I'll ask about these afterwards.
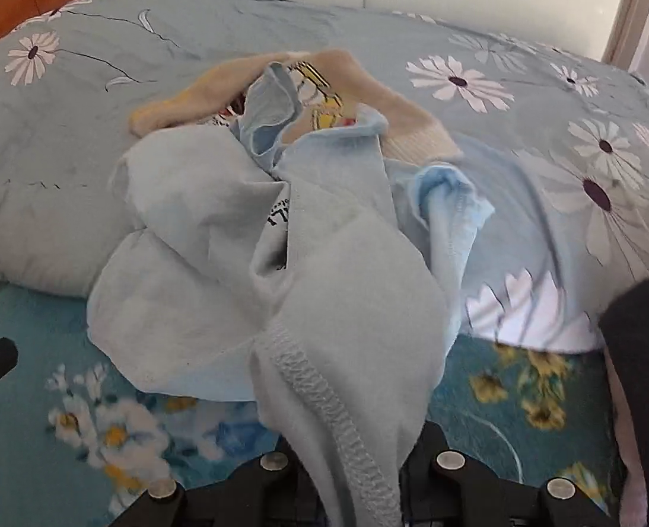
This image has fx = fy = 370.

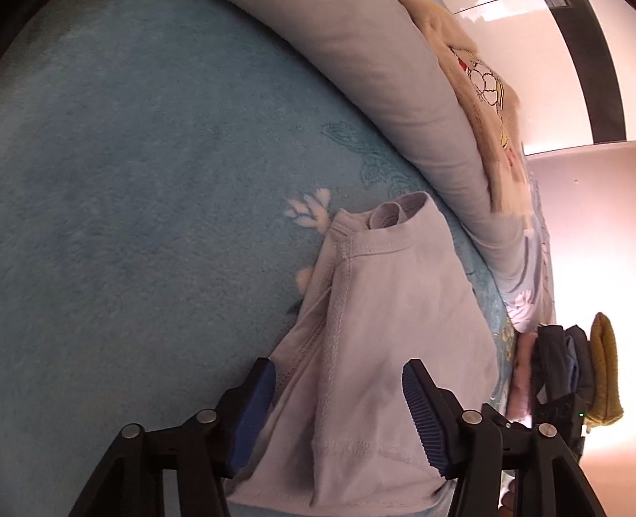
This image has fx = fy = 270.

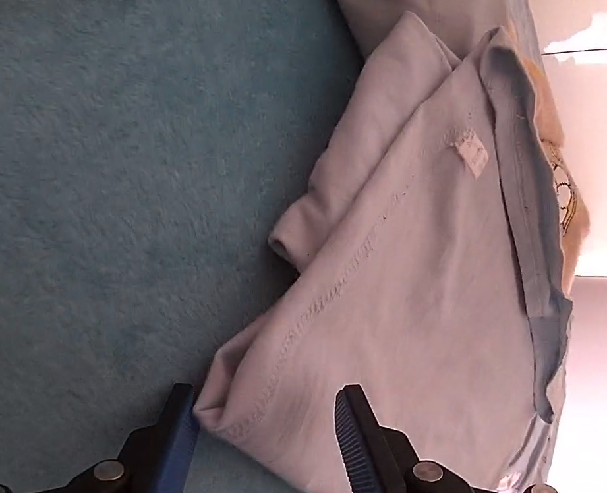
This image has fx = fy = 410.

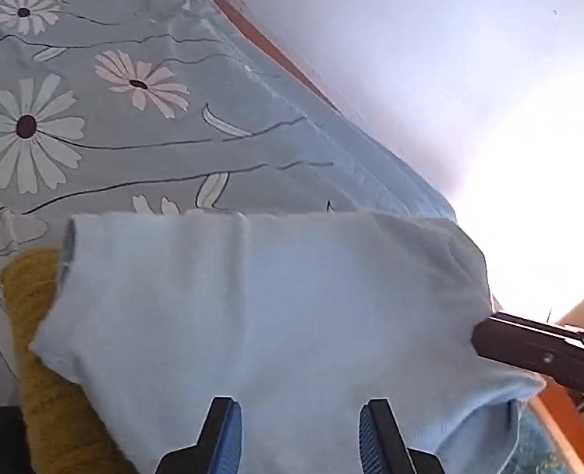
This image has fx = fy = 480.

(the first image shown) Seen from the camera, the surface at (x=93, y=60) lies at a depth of 59.8 cm.
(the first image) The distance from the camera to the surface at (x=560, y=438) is 21.8 cm.
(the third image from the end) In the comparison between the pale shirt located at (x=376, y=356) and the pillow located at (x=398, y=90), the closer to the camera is the pale shirt.
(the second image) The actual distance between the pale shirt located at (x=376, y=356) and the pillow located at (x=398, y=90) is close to 16.2 cm.
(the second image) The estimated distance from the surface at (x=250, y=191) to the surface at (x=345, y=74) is 10.3 cm.
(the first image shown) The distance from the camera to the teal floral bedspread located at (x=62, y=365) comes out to 29.0 cm.
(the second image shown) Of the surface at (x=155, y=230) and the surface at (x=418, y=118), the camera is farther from the surface at (x=418, y=118).
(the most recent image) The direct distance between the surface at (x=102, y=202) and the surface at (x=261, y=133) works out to 23.8 cm.
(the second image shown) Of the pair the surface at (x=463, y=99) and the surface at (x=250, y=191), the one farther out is the surface at (x=463, y=99).
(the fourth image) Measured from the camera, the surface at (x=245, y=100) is 61.0 cm away.
